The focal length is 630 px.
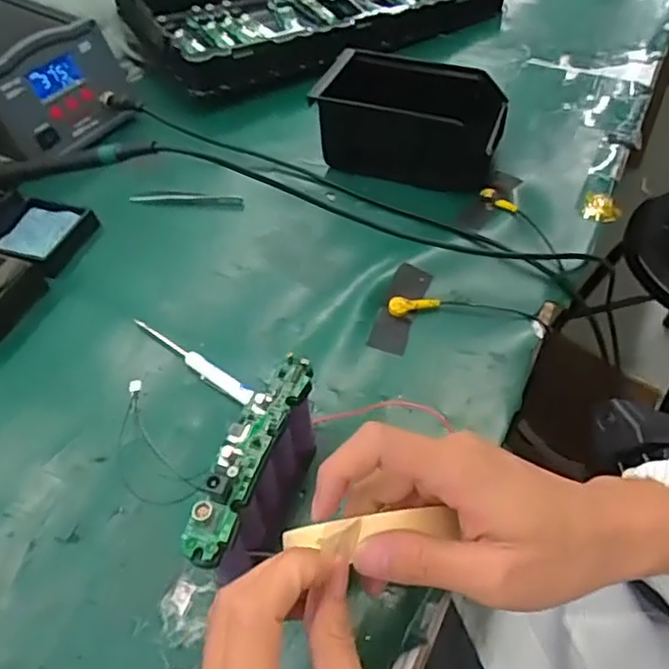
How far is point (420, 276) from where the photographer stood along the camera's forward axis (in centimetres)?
51.2

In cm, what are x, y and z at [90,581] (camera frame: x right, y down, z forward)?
(-14.2, 14.3, 38.9)

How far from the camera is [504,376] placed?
17.72 inches

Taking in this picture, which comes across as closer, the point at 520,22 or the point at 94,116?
the point at 94,116

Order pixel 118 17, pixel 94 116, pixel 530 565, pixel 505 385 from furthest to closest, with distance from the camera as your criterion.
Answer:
pixel 118 17 > pixel 94 116 > pixel 505 385 > pixel 530 565

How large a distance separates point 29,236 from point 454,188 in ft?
1.248

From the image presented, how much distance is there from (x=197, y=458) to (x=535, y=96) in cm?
53.4

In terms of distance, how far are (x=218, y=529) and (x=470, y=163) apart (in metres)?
0.374

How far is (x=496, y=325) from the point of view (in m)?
0.480

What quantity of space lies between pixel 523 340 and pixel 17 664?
0.372 m

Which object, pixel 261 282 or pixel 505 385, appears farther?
pixel 261 282

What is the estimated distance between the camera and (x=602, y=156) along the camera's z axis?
0.589m

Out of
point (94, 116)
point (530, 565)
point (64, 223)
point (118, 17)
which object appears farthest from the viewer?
point (118, 17)

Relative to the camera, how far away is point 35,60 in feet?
1.951

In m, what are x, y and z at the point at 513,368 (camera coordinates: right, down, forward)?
(0.131, 0.025, 0.454)

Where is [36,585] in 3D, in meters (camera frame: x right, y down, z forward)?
(-0.172, 0.144, 0.389)

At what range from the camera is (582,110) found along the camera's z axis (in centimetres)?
64.1

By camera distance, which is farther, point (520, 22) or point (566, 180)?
point (520, 22)

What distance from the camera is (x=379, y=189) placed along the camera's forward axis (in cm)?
57.9

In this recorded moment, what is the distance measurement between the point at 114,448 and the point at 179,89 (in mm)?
420

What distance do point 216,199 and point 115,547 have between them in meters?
0.318

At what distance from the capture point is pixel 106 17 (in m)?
0.729

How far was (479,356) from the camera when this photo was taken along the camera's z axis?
1.519ft
